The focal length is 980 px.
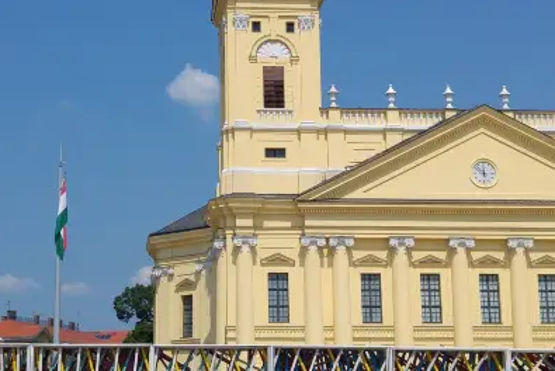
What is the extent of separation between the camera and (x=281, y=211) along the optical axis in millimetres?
49819

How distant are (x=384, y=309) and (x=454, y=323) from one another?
3.48 meters

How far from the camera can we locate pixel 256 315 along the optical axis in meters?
49.0

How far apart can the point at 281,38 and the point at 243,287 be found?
1323 centimetres

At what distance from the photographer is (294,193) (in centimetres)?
5028

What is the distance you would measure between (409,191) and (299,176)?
556cm

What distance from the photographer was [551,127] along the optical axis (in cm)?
5305

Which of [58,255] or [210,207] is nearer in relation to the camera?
[58,255]

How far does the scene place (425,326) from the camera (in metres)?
49.5

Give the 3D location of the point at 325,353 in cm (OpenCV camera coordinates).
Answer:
(91, 323, 1889)

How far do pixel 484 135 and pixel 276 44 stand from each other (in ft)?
38.2

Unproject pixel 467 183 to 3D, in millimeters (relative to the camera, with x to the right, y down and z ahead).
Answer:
(9524, -87, 50435)

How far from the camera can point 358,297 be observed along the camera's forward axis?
49723mm

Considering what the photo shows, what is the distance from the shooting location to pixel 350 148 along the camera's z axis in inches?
2025

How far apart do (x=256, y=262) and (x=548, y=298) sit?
15.0 m

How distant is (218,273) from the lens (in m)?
49.7

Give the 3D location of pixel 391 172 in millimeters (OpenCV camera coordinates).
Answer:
(5689, -657, 50014)

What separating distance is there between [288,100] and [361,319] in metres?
11.9

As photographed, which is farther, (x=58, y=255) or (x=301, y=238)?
(x=301, y=238)

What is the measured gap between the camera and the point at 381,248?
49953 mm
